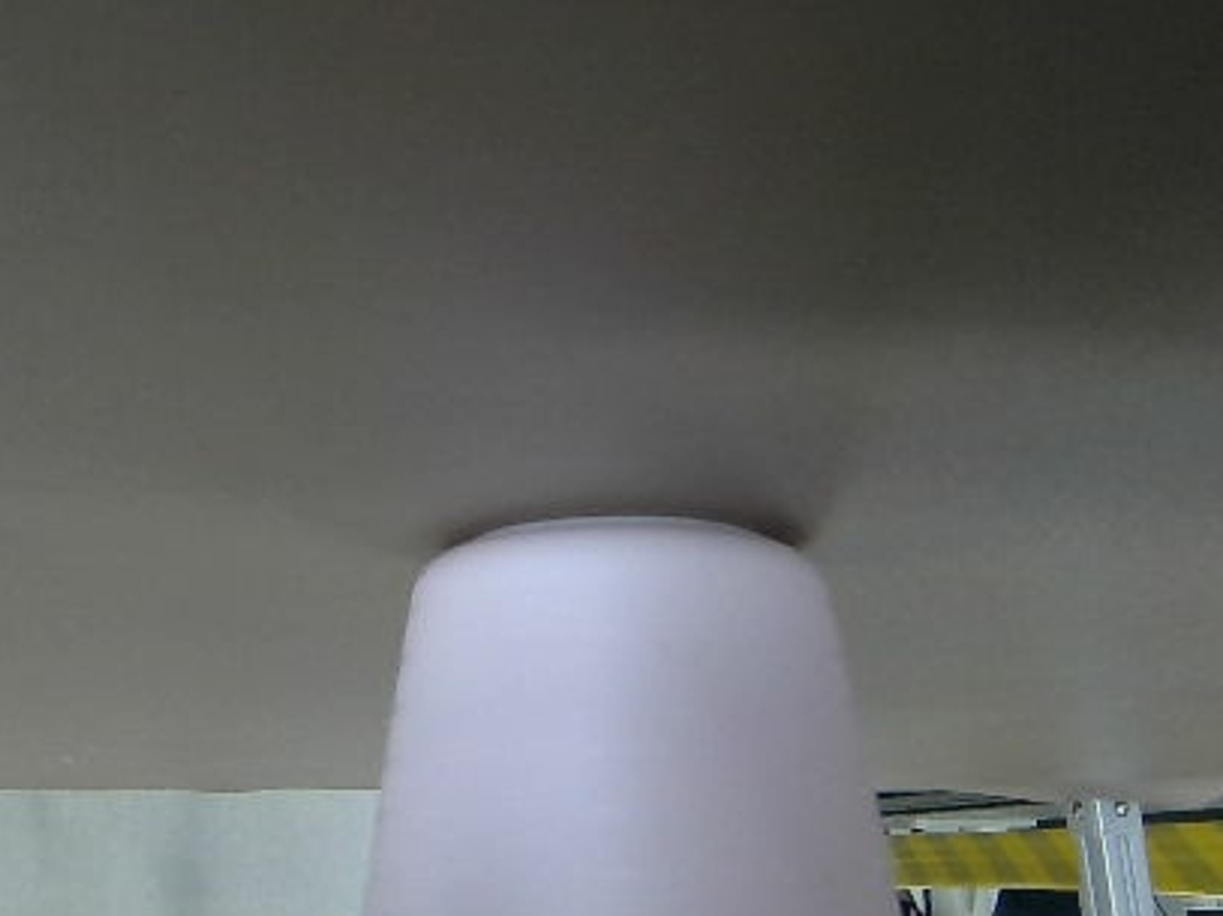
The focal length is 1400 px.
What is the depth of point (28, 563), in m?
0.208
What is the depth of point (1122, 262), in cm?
10.6
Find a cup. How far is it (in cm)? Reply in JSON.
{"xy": [611, 785], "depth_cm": 15.9}
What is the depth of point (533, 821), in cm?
15.9
